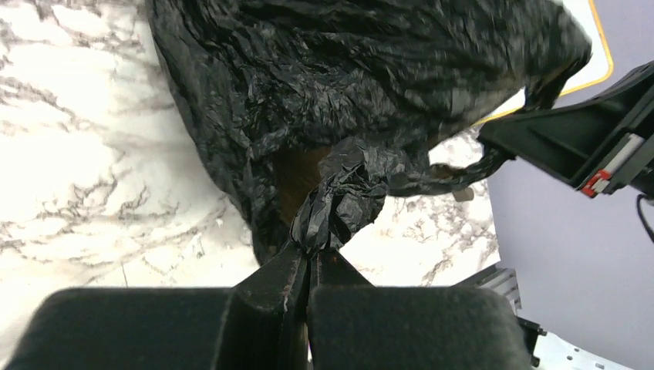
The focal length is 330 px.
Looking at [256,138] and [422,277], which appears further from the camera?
[422,277]

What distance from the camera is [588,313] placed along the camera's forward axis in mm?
658

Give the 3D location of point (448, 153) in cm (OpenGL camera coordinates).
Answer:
(23.3, 7.1, -65.8)

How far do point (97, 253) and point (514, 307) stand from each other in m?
0.790

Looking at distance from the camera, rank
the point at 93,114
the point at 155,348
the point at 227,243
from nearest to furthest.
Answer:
the point at 155,348
the point at 93,114
the point at 227,243

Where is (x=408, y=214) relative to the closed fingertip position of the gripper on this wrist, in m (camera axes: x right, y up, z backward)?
(0.136, -0.024, -0.400)

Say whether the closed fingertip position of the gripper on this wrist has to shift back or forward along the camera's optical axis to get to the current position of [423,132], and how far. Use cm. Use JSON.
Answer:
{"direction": "forward", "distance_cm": 8.8}

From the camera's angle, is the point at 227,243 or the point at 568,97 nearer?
the point at 227,243

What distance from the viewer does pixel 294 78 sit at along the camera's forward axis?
239 millimetres

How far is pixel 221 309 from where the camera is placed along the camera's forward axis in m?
0.033

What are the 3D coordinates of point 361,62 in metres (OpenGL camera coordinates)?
(0.021, 0.086, -0.226)

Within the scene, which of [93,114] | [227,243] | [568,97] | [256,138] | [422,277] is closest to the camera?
[256,138]

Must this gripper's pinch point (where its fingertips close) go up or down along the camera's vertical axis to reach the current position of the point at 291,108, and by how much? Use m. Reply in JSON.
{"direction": "up", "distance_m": 0.076}

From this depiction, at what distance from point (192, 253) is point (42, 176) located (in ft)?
0.440

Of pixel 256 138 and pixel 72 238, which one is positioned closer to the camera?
pixel 256 138

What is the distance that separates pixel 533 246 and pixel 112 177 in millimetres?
783

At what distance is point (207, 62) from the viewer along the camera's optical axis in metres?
0.258

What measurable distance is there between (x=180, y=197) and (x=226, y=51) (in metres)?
0.148

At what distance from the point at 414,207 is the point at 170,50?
16.67 inches

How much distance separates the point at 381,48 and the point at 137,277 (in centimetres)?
27.5

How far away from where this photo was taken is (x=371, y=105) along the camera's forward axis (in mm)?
229

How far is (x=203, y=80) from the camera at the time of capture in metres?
0.256

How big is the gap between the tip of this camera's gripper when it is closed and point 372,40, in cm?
14.2

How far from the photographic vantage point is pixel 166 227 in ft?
1.021

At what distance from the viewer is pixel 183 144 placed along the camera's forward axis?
33.1 centimetres

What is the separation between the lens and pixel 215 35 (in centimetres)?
25.9

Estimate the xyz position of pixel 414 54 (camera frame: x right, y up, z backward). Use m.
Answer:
(0.055, 0.088, -0.217)
